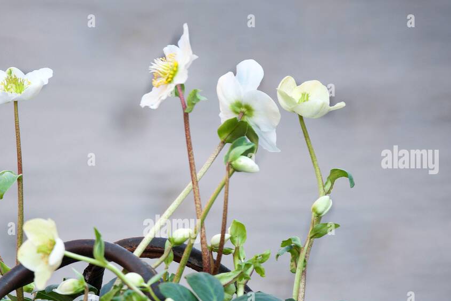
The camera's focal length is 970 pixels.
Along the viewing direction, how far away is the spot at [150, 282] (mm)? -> 619 mm.
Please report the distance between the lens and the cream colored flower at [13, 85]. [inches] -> 30.1 in.
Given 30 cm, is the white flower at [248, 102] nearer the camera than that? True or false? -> False.
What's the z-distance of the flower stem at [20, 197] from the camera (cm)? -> 76.0 cm.
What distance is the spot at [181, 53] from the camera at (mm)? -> 657 mm.
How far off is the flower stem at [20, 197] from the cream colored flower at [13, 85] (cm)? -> 8.9 cm.
